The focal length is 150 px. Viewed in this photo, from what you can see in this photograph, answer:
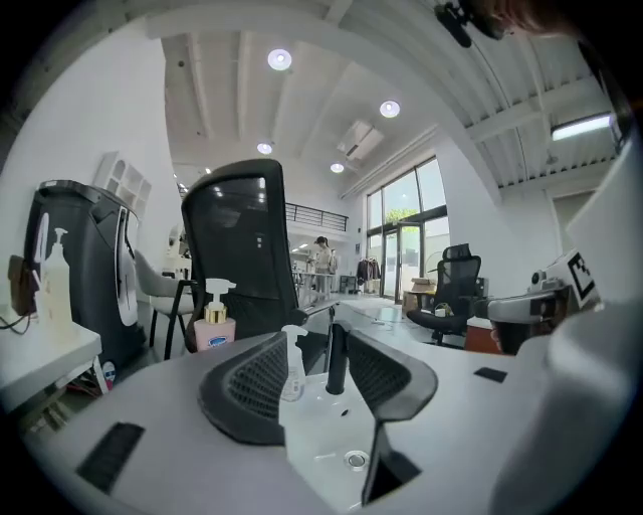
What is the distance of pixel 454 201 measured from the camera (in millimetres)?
2725

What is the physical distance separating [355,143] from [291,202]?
3364mm

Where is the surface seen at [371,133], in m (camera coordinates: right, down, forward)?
(1.681, -3.867, 3.772)

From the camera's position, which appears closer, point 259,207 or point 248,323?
point 259,207

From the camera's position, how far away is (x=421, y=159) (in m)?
3.616

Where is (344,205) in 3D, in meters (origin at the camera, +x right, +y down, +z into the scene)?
(1.286, -2.482, 6.913)

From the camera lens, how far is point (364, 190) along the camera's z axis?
6.085 m

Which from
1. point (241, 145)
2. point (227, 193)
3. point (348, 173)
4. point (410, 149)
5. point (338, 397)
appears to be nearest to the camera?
point (338, 397)

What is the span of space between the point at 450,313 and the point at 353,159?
609.1cm

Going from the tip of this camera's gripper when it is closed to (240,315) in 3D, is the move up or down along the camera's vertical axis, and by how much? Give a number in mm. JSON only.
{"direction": "down", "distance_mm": 120}

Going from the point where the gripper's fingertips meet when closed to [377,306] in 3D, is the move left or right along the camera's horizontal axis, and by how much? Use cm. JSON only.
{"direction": "right", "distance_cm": 152.9}

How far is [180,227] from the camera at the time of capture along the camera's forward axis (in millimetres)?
3138

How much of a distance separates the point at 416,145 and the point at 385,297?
4.917m

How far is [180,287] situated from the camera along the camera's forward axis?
713mm

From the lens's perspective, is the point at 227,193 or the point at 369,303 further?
the point at 369,303

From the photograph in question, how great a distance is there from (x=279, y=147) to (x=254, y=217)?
22.897 ft

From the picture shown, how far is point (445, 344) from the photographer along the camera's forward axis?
1053mm

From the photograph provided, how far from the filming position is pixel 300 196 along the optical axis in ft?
20.775

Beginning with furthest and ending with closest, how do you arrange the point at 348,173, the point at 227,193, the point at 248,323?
the point at 348,173, the point at 248,323, the point at 227,193

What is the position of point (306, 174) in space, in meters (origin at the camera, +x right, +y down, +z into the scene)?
(-0.447, -3.738, 6.278)

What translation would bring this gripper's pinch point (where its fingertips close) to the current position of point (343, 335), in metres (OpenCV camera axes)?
(0.047, 0.110, 0.187)

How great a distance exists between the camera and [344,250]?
22.610ft

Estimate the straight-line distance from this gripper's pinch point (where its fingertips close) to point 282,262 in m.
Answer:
0.237

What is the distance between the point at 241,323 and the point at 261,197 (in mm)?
360

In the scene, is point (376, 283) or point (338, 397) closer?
point (338, 397)

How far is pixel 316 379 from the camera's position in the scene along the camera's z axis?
326 mm

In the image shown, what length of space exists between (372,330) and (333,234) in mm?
5121
